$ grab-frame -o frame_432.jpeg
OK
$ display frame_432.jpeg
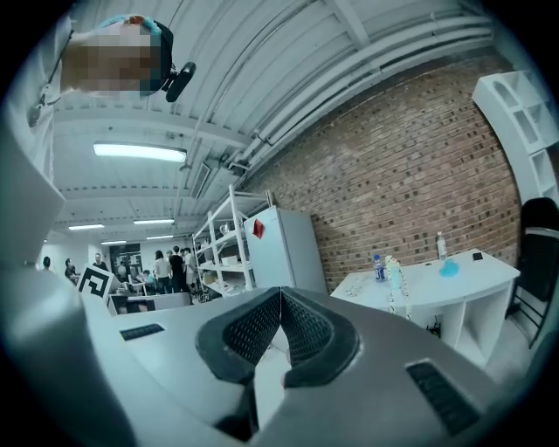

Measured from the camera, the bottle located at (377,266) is 0.8 m away.
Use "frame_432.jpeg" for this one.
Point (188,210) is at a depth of 3.9 m.
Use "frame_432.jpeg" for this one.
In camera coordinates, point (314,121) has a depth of 1.4 m.
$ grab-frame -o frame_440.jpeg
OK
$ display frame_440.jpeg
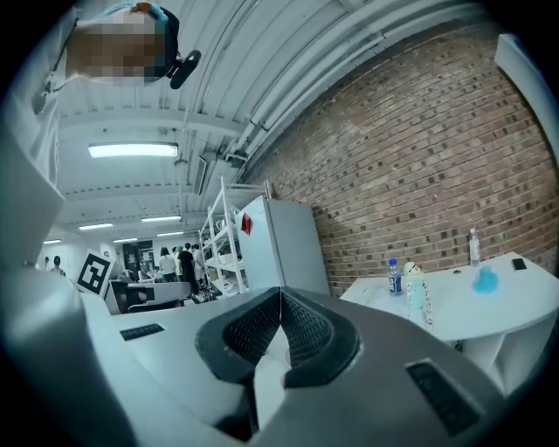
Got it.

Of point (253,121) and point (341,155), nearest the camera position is point (341,155).
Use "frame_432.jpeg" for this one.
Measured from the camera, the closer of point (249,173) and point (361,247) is point (361,247).
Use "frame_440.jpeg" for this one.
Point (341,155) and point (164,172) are 3.0 m apart.
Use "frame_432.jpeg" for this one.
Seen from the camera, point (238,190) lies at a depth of 2.7 m.
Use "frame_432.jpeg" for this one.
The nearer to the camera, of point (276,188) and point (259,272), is point (259,272).
